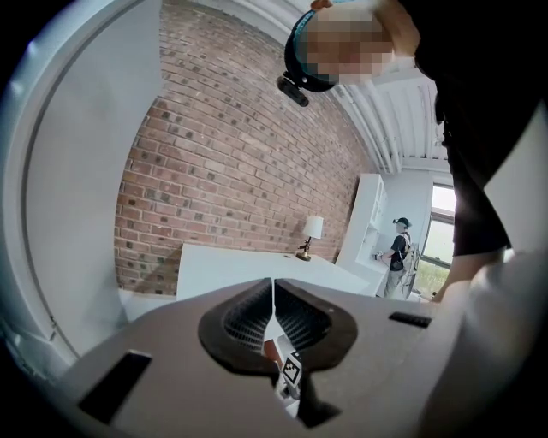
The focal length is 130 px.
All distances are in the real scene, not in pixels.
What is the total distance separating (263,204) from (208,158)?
1.507 feet

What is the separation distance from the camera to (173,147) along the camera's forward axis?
0.520 meters

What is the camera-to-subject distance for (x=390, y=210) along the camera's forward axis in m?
2.175

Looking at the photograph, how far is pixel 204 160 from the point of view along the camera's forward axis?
2.062 ft

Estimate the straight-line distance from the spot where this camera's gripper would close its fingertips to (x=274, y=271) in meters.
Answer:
0.656

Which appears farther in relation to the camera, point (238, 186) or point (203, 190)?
point (238, 186)

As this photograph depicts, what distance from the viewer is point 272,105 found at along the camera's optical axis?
76.4 cm

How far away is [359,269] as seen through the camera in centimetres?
138.4

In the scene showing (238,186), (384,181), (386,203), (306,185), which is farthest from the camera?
(384,181)

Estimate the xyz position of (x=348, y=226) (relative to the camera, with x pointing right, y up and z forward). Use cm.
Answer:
(110.7, -13.2, 178.1)

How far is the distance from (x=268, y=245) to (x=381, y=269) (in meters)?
1.627

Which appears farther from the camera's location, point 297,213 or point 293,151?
point 297,213

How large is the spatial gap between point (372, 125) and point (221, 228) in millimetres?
2206

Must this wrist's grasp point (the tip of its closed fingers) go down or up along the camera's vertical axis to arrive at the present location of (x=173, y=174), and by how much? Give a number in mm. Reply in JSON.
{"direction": "up", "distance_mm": 280}

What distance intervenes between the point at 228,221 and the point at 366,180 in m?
1.811

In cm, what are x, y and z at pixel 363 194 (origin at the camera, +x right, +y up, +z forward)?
(120.7, 31.1, 153.2)

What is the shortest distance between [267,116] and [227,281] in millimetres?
1024

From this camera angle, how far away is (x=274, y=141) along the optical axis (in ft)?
2.765

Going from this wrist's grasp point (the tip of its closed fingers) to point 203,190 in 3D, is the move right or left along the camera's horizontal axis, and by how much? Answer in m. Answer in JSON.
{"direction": "left", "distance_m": 0.405}

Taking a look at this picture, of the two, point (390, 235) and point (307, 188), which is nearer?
point (307, 188)

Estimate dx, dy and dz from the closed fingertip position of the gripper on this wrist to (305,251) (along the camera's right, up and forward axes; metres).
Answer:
(0.263, -0.242, 0.983)

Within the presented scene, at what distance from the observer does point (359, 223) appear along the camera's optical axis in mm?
1512

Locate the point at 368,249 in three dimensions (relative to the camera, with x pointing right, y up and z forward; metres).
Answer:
(1.588, -0.539, 1.859)

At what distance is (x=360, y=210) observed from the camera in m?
1.525

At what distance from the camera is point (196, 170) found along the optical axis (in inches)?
24.35

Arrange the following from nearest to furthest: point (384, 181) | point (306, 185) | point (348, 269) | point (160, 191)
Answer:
point (160, 191) < point (306, 185) < point (348, 269) < point (384, 181)

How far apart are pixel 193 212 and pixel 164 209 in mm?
160
